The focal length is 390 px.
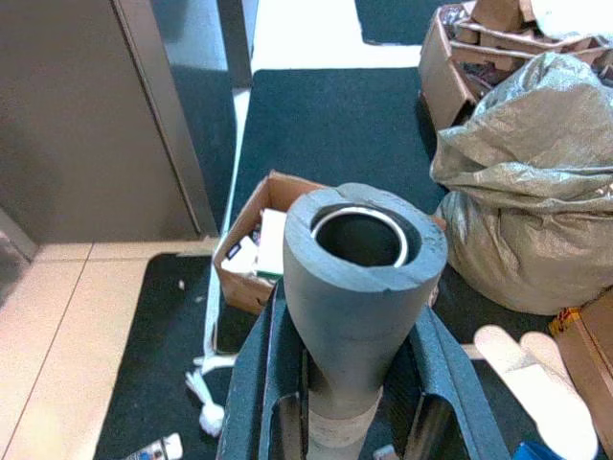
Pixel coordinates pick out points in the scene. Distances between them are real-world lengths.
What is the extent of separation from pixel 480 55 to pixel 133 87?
2.919 ft

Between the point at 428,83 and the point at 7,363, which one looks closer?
the point at 7,363

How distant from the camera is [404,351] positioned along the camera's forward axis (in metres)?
0.079

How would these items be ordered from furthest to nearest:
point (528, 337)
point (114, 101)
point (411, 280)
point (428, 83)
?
point (428, 83) → point (528, 337) → point (114, 101) → point (411, 280)

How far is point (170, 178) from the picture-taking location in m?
0.925

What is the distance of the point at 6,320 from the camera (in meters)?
0.989

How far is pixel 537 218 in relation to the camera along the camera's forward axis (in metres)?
0.744

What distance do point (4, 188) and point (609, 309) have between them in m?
1.385

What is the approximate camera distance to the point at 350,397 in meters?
0.085

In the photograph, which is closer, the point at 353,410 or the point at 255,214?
the point at 353,410

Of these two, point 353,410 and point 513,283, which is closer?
point 353,410

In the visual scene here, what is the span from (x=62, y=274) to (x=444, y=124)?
1.194 m

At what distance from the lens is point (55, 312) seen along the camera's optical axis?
0.998m

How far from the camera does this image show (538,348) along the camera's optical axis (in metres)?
0.879

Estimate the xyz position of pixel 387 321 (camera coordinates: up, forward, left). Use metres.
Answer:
(-0.016, 0.065, -0.014)

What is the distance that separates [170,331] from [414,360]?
0.975 meters

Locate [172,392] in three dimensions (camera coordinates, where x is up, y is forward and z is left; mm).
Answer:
(-373, 858, 298)

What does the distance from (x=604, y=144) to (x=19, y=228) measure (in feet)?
4.612

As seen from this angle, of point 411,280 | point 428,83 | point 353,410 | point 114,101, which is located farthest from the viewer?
point 428,83

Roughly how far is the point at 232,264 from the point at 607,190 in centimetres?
75.8

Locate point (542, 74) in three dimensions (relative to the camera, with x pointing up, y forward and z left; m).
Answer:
(0.304, 0.776, -0.477)

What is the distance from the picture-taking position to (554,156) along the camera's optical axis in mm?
753

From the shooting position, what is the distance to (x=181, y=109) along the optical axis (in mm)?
782
